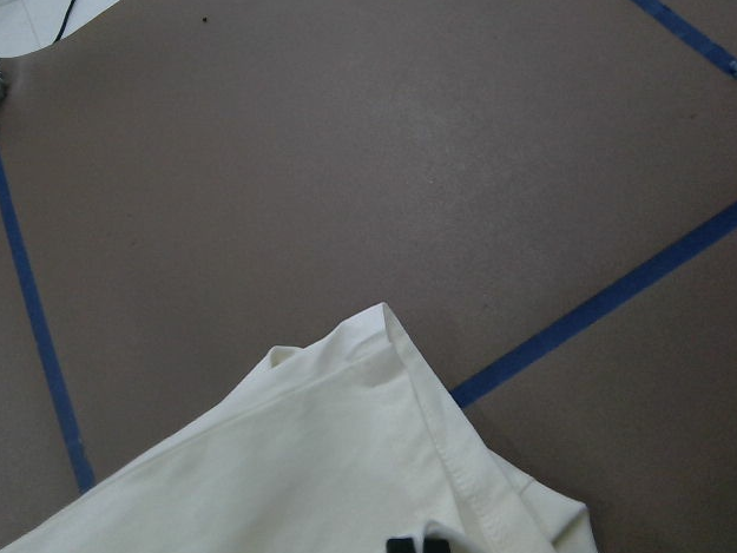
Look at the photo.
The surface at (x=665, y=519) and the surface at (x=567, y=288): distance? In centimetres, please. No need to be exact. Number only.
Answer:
10
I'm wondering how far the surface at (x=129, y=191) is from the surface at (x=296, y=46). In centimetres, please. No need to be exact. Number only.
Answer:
15
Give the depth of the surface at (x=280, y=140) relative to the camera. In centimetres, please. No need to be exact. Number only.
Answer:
34
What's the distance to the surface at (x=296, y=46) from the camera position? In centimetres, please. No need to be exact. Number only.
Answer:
36
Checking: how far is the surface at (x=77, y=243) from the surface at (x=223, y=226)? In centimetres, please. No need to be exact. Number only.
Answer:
10
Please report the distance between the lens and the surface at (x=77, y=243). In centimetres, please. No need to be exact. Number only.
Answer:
35
